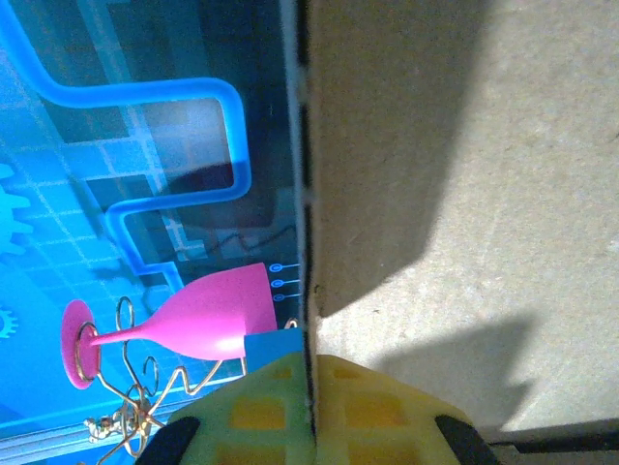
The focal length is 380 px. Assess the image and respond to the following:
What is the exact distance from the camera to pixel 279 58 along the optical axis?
0.295 metres

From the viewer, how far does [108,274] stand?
44.5 cm

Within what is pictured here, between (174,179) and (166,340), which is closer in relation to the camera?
(166,340)

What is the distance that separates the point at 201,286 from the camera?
1.086 ft

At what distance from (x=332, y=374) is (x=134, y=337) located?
11.86 inches

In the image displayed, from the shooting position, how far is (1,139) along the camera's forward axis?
11.85 inches

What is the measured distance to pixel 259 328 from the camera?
1.031 ft

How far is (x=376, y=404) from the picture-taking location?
0.072 m

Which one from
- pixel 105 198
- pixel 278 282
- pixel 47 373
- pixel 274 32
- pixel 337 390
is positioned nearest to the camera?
pixel 337 390

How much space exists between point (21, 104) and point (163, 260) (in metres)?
0.211

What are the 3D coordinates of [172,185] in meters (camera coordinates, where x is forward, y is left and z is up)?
(0.366, 0.134, 0.049)

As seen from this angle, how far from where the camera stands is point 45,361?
1.826ft

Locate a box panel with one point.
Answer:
(426, 145)

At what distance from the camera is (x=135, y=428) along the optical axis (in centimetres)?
36.3

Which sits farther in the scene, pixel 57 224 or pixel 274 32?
pixel 57 224

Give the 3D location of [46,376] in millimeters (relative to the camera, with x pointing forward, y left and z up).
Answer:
(590, 416, -220)

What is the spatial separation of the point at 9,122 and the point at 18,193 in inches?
2.97
